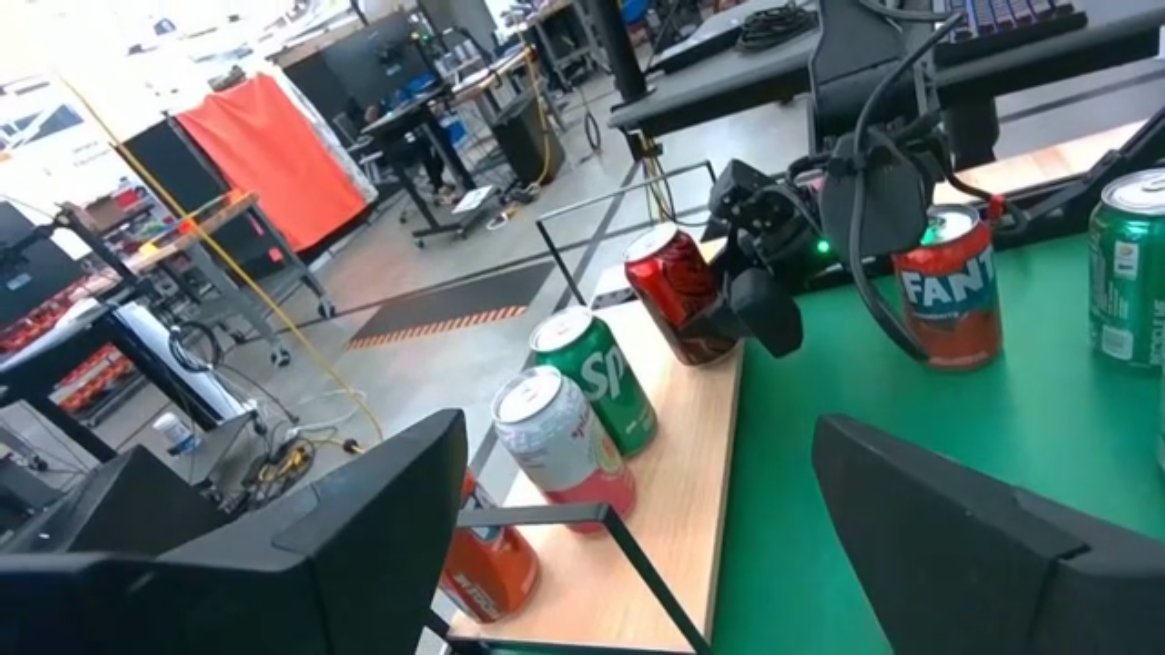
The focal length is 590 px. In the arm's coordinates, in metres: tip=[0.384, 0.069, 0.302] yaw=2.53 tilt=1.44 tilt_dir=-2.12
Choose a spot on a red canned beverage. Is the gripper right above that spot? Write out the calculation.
Red canned beverage: pixel (943, 272)
Where the gripper would land: below the picture
Error right in the picture: about 0.180 m
Error up in the picture: about 0.301 m
Picture right, in the arm's axes = (cos(yaw), sin(yaw)) = (cos(2.53), sin(2.53)) = (-0.819, 0.574)
Picture up, in the arm's axes = (-sin(yaw), cos(yaw)) = (-0.574, -0.819)
Move = error right * picture right + error up * picture up = 0.180 * (-0.819, 0.574) + 0.301 * (-0.574, -0.819) = (-0.320, -0.143) m
New position = tip + move = (0.384, 0.069) + (-0.320, -0.143) = (0.064, -0.074) m
Distance to move = sqrt((-0.320)^2 + (-0.143)^2) = 0.350 m
Lined up (within 0.02 m)? 0.350 >= 0.02, so no
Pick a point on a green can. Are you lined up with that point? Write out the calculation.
Green can: pixel (572, 339)
Where the gripper would land: below the picture
Error right in the picture: about -0.082 m
Error up in the picture: about 0.293 m
Picture right, in the arm's axes = (cos(yaw), sin(yaw)) = (cos(2.53), sin(2.53)) = (-0.819, 0.574)
Picture up, in the arm's axes = (-sin(yaw), cos(yaw)) = (-0.574, -0.819)
Move = error right * picture right + error up * picture up = -0.082 * (-0.819, 0.574) + 0.293 * (-0.574, -0.819) = (-0.101, -0.287) m
New position = tip + move = (0.384, 0.069) + (-0.101, -0.287) = (0.283, -0.218) m
Distance to move = sqrt((-0.101)^2 + (-0.287)^2) = 0.304 m
Lined up (within 0.02 m)? 0.304 >= 0.02, so no
